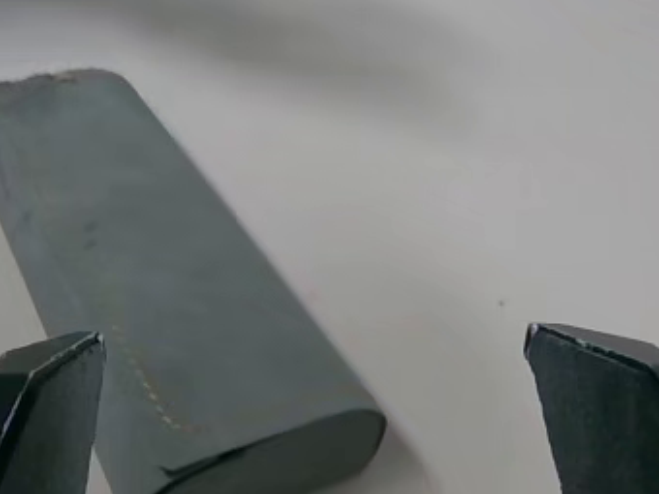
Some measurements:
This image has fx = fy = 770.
Estimate depth: the spot at 266,343.
a) 476 mm
b) 323 mm
c) 149 mm
d) 219 mm
=> c
Estimate depth: the spot at 320,26.
a) 327 mm
b) 229 mm
=> a
Estimate depth: the spot at 107,214.
a) 327 mm
b) 176 mm
=> b
Estimate depth: the spot at 208,252.
a) 311 mm
b) 171 mm
c) 566 mm
=> b
Estimate depth: the spot at 163,334.
a) 146 mm
b) 1306 mm
c) 629 mm
d) 303 mm
=> a
Estimate depth: the spot at 373,90.
a) 292 mm
b) 613 mm
=> a
How far does the spot at 375,489 lie from the point of view of this shot?
a) 19 mm
b) 163 mm
c) 39 mm
d) 80 mm
=> b
Find the real distance, not the image one, between the spot at 375,489 and the spot at 373,90.
a) 170 mm
b) 100 mm
=> a
